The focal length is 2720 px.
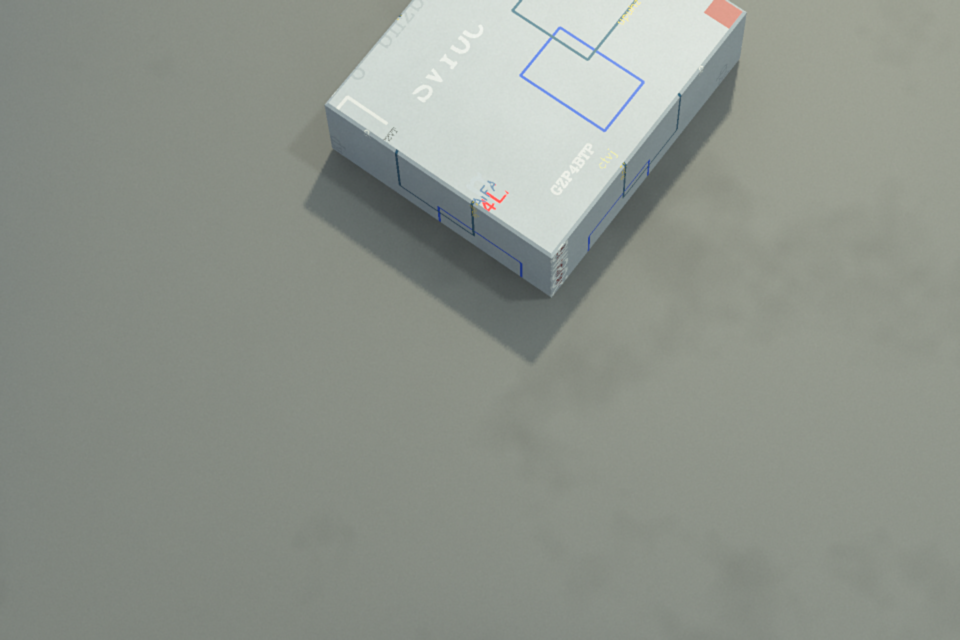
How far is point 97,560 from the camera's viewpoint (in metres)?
0.684

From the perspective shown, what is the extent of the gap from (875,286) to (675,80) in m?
0.075

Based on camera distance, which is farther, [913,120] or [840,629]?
[913,120]

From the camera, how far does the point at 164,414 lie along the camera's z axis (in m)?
0.697

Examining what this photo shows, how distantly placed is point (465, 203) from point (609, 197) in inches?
1.47

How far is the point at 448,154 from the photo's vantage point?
691mm

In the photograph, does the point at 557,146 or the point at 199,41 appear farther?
the point at 199,41

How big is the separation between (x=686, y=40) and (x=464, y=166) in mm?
67

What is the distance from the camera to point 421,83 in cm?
69.8

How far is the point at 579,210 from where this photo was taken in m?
0.685

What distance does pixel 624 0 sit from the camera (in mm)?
706

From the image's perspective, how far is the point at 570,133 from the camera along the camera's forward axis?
0.692 metres

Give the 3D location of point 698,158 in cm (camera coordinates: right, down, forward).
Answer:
(5.8, -4.3, 72.0)

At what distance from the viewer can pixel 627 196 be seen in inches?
28.03

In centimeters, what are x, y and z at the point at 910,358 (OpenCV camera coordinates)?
(11.1, 1.0, 69.8)
